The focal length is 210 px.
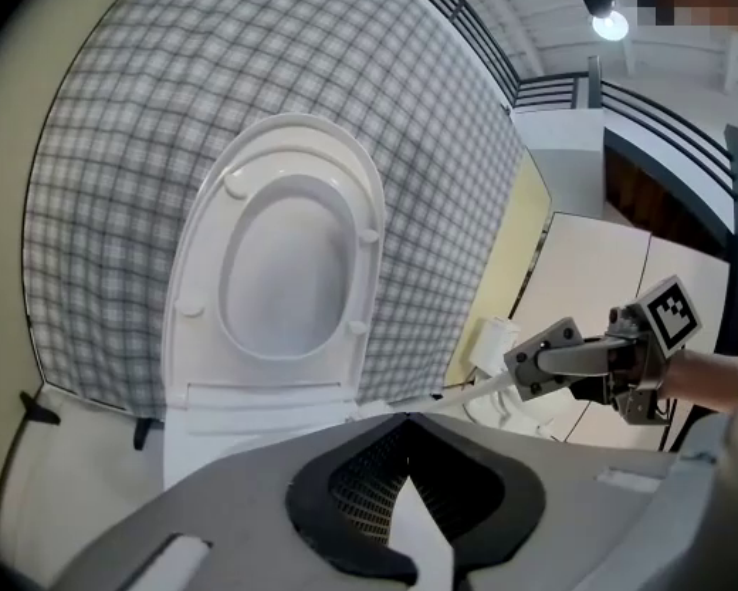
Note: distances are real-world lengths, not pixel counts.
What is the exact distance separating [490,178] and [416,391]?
1.249m

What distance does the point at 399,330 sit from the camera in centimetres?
92.2

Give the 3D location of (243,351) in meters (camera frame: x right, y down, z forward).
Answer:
(-0.204, 0.089, 0.321)

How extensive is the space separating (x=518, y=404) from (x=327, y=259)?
4.198 ft

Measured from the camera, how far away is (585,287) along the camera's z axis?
1.174 metres

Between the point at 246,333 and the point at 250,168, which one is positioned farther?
the point at 246,333

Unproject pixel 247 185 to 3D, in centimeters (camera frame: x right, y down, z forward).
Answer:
(-18.4, -16.3, 28.6)

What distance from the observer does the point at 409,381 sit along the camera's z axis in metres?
1.095

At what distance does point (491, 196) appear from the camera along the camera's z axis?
95.7 centimetres

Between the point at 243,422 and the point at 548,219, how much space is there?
7.619ft

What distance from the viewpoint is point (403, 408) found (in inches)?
44.39

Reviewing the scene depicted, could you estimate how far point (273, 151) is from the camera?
0.981 ft

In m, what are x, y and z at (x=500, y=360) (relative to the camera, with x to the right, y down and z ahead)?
(0.780, 0.391, 1.106)

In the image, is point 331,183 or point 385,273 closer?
point 331,183

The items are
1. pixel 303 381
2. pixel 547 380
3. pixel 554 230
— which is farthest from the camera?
pixel 554 230

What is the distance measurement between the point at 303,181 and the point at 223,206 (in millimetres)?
139

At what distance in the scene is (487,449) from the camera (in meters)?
0.058

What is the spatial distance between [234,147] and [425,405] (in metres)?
1.428

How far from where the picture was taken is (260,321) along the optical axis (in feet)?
1.287

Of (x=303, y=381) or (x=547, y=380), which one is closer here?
(x=547, y=380)

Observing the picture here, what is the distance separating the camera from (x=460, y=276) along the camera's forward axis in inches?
40.38

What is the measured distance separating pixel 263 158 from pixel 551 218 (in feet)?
7.154

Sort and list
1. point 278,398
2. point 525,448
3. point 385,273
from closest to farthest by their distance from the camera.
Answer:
point 525,448
point 278,398
point 385,273
